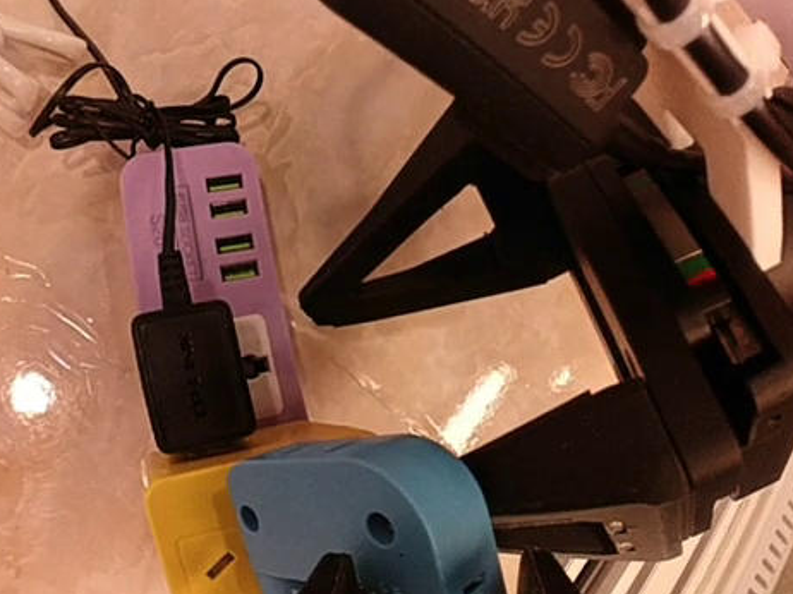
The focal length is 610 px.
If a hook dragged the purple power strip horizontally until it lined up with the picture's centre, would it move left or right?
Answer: right
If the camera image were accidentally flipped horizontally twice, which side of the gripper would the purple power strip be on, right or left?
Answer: left
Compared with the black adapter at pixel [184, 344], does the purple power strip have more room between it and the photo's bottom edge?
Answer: yes
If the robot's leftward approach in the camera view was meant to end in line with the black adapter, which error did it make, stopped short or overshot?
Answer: stopped short
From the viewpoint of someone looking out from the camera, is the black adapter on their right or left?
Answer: left
